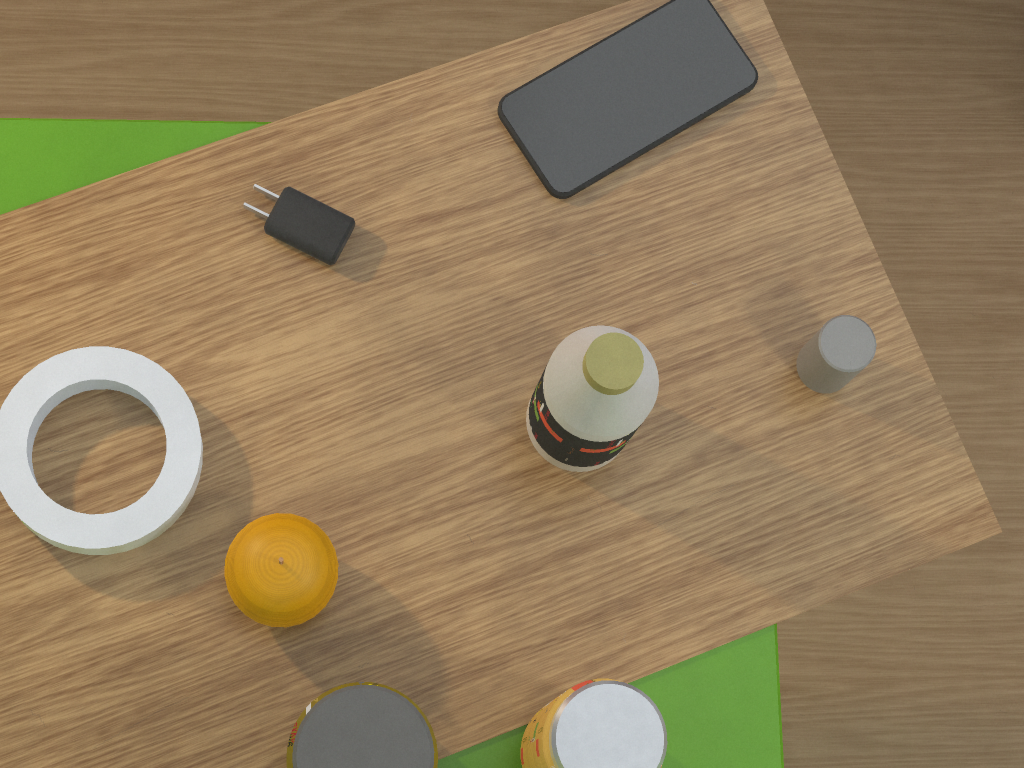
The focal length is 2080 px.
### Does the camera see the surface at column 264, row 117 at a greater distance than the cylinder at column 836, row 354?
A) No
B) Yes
B

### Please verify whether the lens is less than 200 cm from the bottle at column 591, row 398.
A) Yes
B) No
A

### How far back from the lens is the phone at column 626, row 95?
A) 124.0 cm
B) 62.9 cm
A

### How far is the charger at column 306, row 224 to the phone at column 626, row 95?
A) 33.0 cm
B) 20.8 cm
B

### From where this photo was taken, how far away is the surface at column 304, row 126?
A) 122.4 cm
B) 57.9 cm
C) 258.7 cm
A

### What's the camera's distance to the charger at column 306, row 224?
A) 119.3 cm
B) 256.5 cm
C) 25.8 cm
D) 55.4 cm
A

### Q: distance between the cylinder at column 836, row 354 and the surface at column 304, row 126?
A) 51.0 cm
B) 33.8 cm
B

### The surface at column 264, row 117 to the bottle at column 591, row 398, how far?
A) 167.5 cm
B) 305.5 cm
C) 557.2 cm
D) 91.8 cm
D

